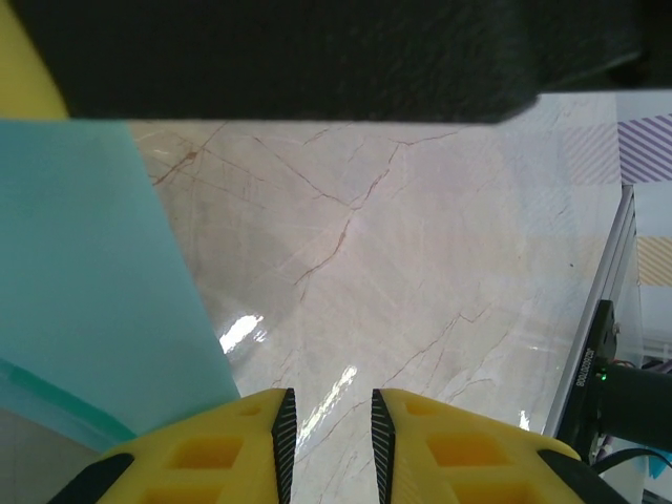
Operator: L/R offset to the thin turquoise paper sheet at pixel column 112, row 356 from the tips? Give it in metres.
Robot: Left 0.043 m.
